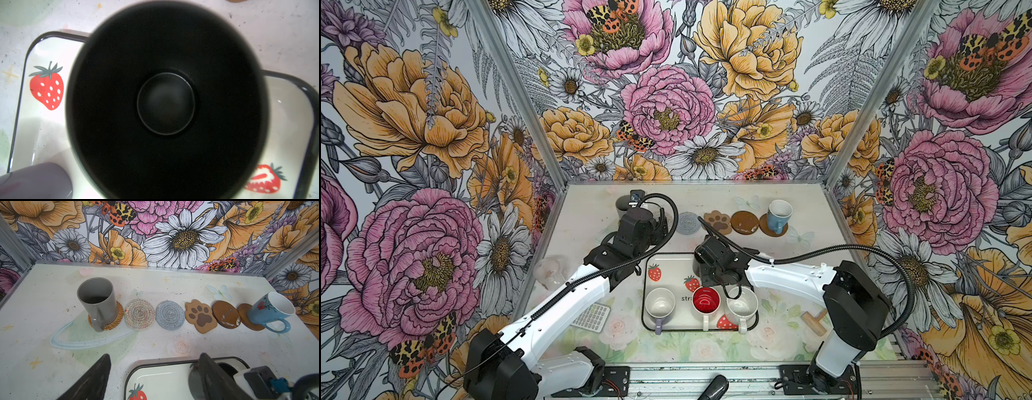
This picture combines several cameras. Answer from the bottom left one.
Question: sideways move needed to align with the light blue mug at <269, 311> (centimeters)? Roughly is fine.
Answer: 37 right

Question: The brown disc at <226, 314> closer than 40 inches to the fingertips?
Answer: Yes.

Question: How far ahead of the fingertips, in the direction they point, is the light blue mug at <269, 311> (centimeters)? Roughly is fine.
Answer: 23

